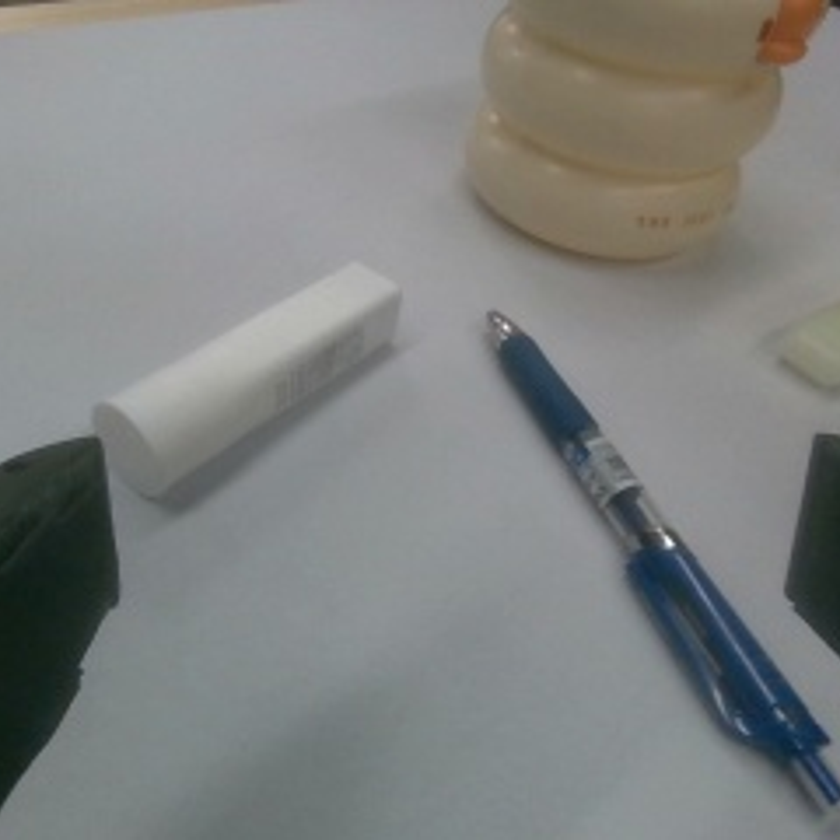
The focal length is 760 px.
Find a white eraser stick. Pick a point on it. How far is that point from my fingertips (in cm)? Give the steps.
Where the fingertips would meet: pixel (443, 470), depth ≈ 11.4 cm
White eraser stick: pixel (236, 383), depth ≈ 18.1 cm
Forward = object depth − fingertip depth = 18.1 − 11.4 = 6.7 cm
Right of the fingertips ≈ -4.3 cm
Down from the fingertips ≈ -1.6 cm
Straight-line distance = √(forward² + right² + down²) = √(6.7² + (-4.3)² + (-1.6)²) = 8.1 cm
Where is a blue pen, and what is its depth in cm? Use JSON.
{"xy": [740, 684], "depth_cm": 15.2}
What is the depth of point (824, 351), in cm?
22.9
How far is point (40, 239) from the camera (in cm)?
24.7
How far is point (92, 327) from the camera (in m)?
0.220
